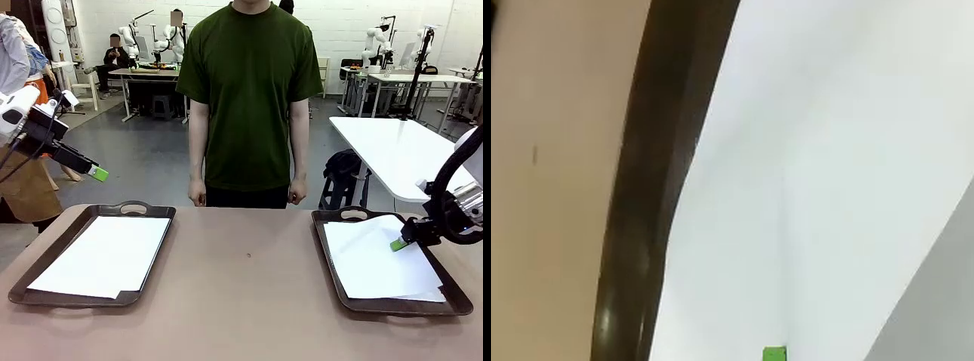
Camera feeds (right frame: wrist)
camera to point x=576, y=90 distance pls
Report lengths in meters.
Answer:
0.41 meters
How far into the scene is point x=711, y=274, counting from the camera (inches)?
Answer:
10 inches
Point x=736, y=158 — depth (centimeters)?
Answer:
26 centimeters
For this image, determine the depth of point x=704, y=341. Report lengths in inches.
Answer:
10 inches
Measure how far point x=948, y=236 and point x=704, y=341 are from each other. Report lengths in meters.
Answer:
0.15 meters
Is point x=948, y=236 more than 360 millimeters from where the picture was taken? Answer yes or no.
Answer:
no
